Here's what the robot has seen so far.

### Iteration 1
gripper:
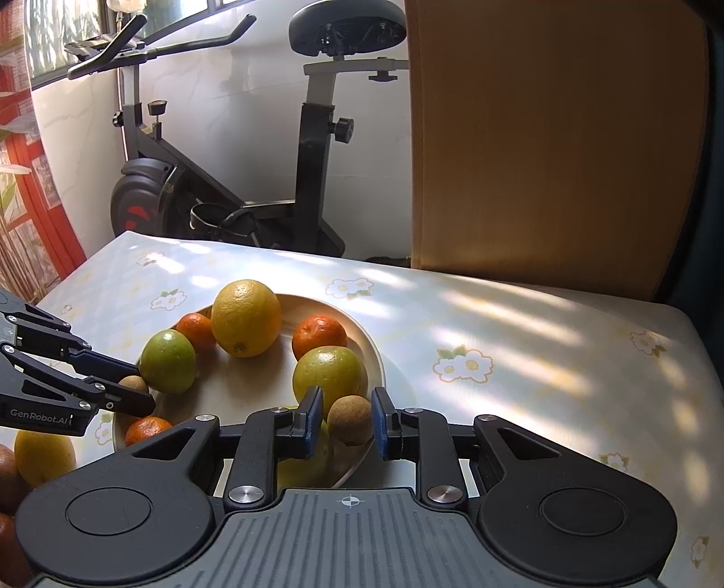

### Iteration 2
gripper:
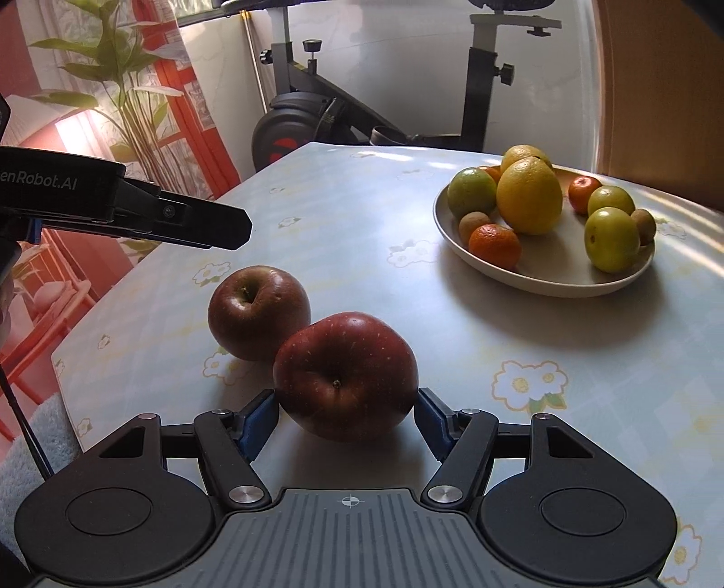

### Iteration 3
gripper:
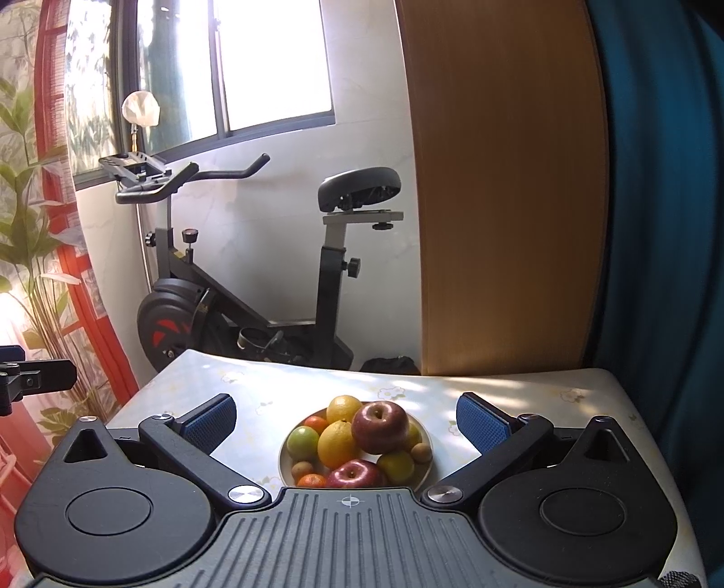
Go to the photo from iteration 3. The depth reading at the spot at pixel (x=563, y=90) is 0.336 meters.
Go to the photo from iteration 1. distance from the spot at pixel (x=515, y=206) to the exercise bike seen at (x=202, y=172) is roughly 0.771 meters
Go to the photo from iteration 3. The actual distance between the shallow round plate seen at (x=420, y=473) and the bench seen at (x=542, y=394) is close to 0.265 meters.
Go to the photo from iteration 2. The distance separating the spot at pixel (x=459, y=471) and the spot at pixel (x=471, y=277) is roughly 0.196 meters.
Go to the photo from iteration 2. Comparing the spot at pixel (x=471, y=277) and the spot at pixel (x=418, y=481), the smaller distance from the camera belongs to the spot at pixel (x=418, y=481).
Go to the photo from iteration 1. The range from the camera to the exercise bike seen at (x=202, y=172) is 0.769 meters.
